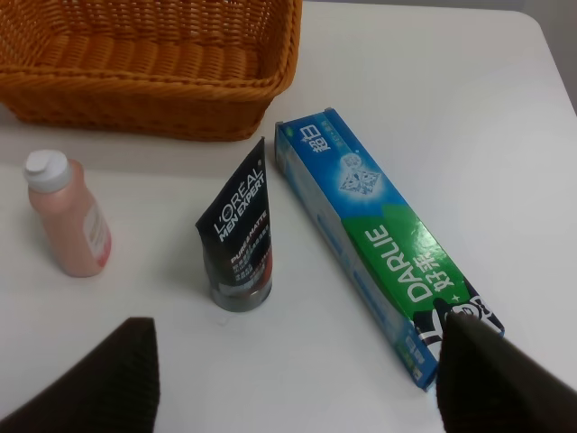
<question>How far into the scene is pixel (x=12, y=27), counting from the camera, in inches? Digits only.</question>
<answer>20.9</answer>
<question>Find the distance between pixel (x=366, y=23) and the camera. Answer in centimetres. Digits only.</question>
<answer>64.2</answer>
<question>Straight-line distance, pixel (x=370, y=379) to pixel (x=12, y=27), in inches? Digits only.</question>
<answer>18.1</answer>
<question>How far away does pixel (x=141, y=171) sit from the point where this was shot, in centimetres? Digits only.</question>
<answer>49.0</answer>
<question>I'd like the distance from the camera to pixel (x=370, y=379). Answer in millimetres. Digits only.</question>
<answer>387</answer>
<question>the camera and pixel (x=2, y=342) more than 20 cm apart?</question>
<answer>Yes.</answer>
